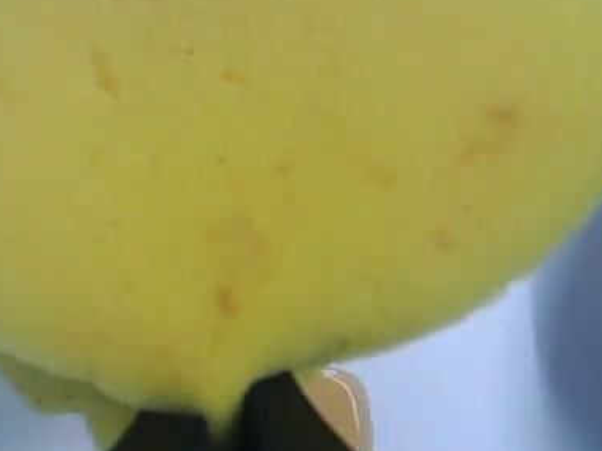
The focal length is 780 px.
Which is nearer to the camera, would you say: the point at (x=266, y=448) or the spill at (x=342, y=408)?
The point at (x=266, y=448).
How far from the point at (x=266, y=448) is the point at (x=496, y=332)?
156 millimeters.
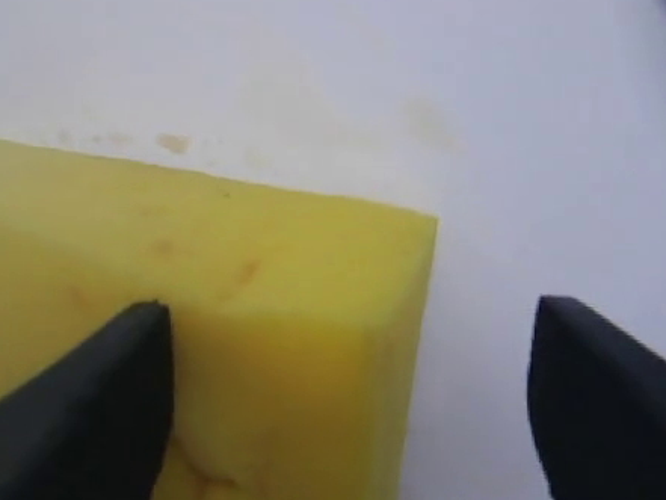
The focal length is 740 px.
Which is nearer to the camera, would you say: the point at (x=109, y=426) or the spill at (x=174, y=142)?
The point at (x=109, y=426).
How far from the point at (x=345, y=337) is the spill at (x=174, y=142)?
87 millimeters.
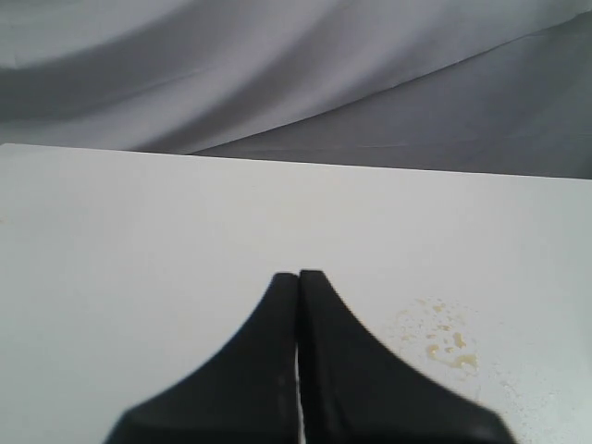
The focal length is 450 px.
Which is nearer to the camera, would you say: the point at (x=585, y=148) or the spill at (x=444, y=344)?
The spill at (x=444, y=344).
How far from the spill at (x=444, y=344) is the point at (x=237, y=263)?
209 millimeters.
